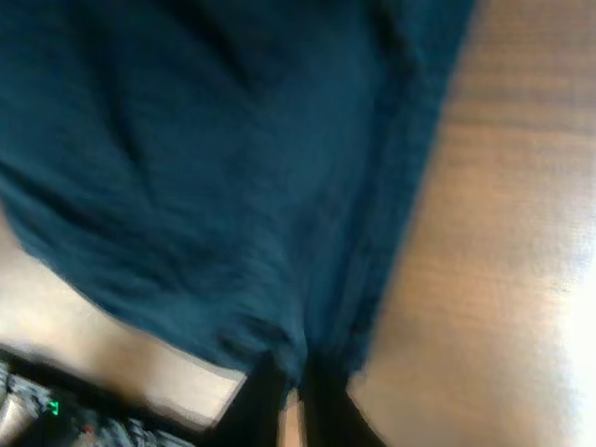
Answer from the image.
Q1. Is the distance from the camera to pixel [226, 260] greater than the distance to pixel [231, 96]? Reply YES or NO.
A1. YES

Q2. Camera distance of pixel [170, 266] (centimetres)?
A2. roughly 26.4 cm

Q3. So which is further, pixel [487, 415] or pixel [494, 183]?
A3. pixel [487, 415]

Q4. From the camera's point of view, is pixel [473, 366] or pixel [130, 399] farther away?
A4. pixel [130, 399]

